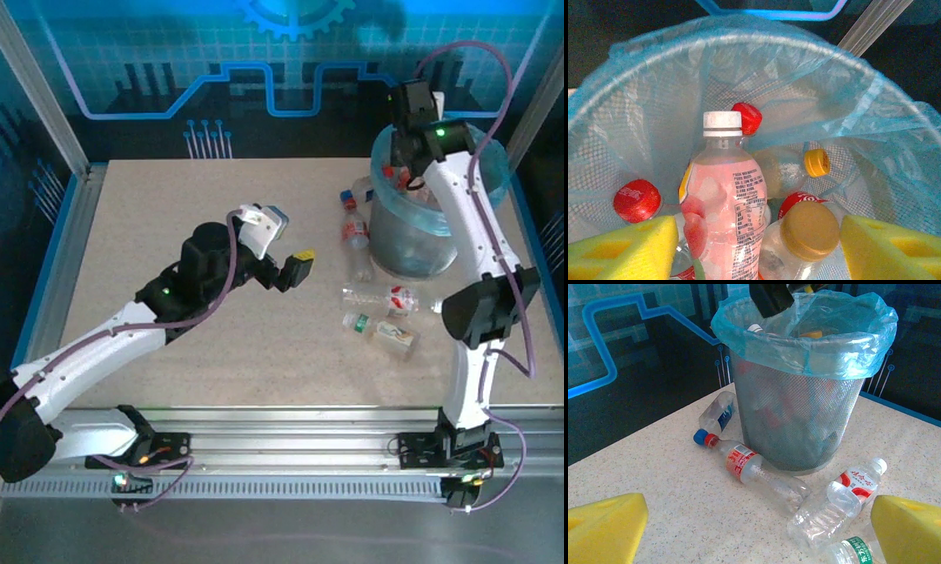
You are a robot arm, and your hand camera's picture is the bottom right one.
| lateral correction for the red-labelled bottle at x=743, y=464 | left |
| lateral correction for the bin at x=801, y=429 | right |
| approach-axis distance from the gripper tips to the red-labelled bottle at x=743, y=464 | 26.7 cm |
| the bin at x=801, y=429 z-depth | 36.9 cm |
